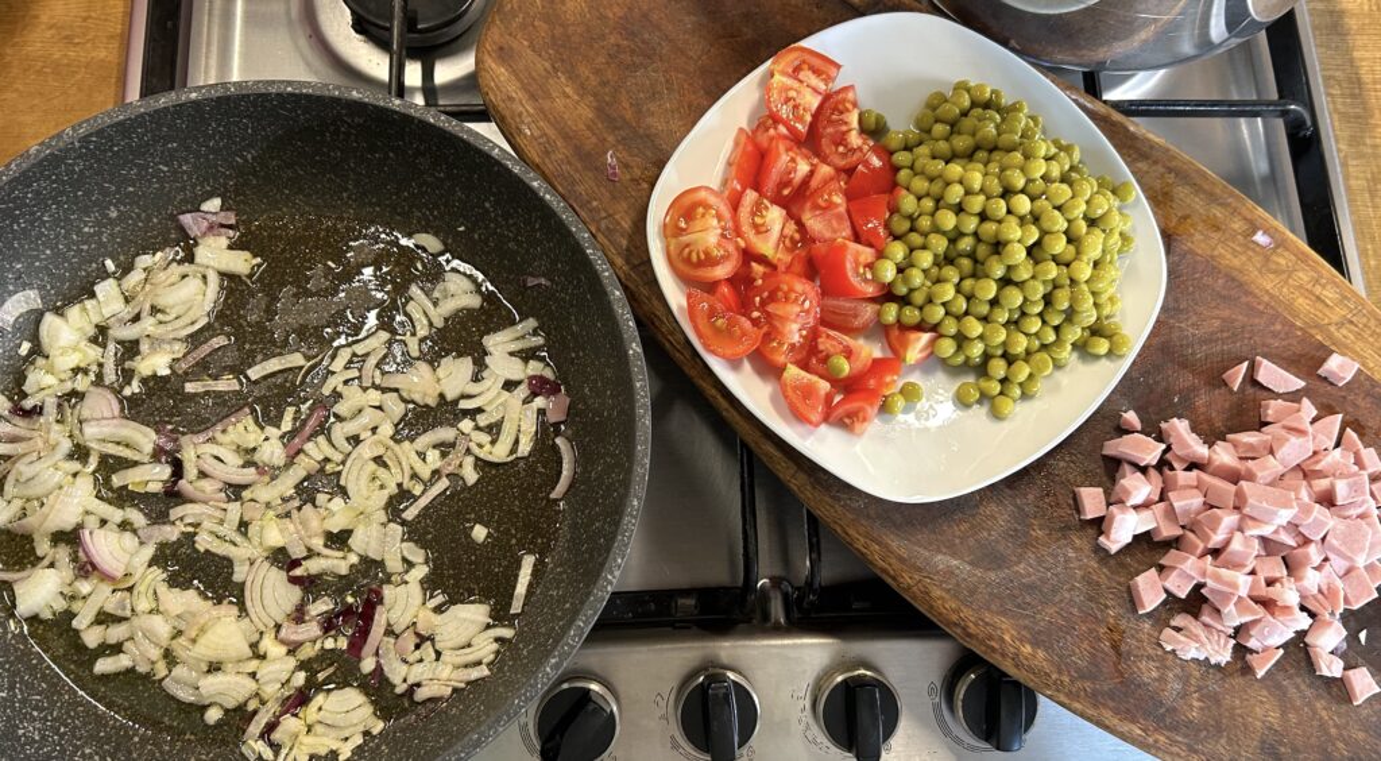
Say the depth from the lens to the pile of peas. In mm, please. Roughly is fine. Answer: 553 millimeters
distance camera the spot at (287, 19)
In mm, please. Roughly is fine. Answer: 608 millimeters
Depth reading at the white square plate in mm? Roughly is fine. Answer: 561 millimeters
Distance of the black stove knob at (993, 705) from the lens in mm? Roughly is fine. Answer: 532 millimeters
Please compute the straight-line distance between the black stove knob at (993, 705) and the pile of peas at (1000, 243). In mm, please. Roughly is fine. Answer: 225 millimeters
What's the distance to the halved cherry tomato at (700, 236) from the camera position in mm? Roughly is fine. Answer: 540 millimeters
